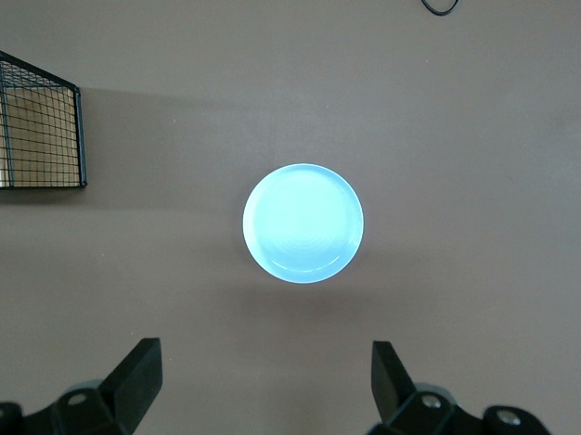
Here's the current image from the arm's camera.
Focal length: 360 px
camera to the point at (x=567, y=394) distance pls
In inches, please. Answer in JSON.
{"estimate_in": 23.1}
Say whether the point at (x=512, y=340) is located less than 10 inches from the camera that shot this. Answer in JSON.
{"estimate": false}
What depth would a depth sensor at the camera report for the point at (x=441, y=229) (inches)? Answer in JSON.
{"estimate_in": 22.2}
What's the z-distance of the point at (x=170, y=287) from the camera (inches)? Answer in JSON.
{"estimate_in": 23.0}
